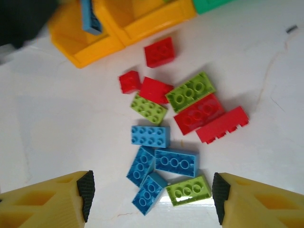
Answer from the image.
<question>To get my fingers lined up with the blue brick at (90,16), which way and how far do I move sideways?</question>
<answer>Left: 0.115 m</answer>
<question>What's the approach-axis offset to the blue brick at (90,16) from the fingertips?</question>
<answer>0.315 m</answer>
